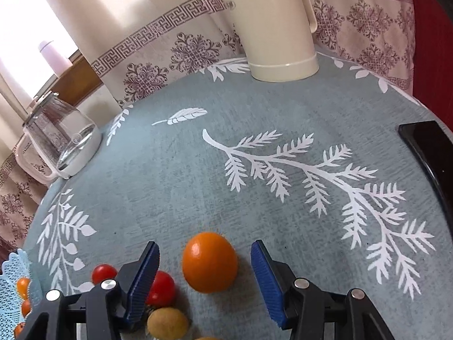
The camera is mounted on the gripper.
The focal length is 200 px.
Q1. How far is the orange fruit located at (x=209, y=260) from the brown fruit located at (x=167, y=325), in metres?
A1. 0.054 metres or so.

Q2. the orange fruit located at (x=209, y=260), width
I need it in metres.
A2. The orange fruit located at (x=209, y=260): about 0.035 metres.

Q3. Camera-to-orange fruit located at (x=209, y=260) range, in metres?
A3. Roughly 0.117 metres from the viewpoint.

